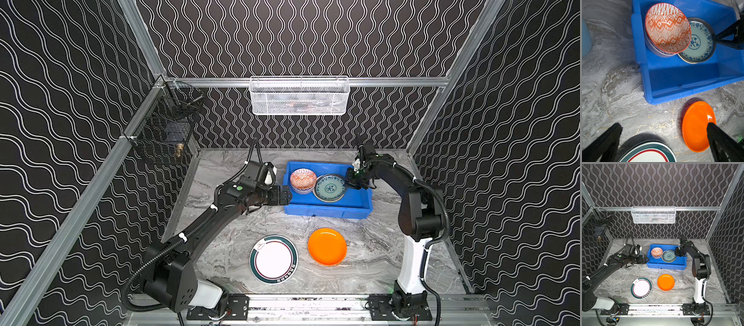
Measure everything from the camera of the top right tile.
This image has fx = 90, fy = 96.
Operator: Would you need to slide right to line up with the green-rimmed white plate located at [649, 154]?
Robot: No.
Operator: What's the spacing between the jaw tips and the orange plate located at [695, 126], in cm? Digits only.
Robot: 27.4
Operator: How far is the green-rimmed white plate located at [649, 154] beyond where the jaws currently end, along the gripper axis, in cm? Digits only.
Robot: 6.4
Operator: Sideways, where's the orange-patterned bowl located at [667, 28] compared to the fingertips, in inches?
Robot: right 0.5
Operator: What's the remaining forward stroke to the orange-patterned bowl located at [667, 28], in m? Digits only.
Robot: 0.226
